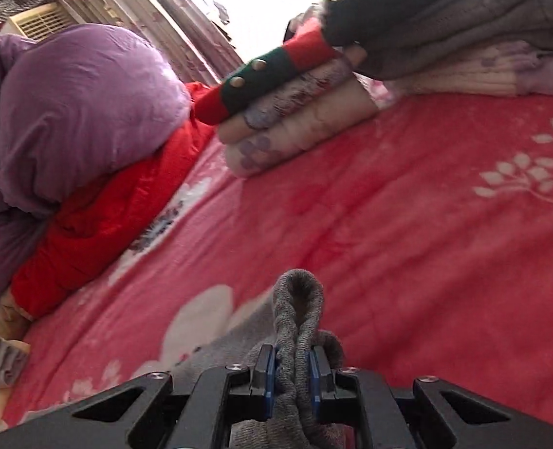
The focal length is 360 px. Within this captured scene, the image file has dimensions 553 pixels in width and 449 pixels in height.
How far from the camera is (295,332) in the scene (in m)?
0.139

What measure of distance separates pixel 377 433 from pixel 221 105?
1.347 ft

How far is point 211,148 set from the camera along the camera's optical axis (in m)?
0.750

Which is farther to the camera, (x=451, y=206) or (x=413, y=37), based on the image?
(x=413, y=37)

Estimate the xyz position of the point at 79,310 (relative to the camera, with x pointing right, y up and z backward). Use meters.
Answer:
(-0.339, -0.138, -0.544)

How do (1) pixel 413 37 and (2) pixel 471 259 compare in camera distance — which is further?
(1) pixel 413 37

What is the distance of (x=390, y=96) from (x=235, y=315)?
0.319 metres

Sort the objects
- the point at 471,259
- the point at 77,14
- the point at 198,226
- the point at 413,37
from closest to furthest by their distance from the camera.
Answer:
the point at 471,259 < the point at 413,37 < the point at 198,226 < the point at 77,14

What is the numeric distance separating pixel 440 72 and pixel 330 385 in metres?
0.354

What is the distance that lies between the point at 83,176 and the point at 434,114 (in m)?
0.563

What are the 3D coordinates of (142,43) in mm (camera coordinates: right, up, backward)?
(-301, 414, -706)

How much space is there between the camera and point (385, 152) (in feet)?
1.049

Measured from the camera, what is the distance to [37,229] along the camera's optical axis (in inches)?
28.32

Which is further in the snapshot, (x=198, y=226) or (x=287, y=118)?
(x=198, y=226)

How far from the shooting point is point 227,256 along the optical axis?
0.360 meters

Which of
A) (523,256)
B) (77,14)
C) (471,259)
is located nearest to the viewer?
(523,256)

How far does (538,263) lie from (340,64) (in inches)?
11.49

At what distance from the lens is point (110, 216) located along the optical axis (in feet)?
1.994

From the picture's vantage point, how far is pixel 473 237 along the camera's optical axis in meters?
0.202

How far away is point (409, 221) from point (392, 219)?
14 millimetres

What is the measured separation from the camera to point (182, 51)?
1.829m

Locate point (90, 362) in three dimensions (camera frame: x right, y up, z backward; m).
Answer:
(-0.233, -0.164, -0.384)

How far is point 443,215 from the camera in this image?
22.8 centimetres
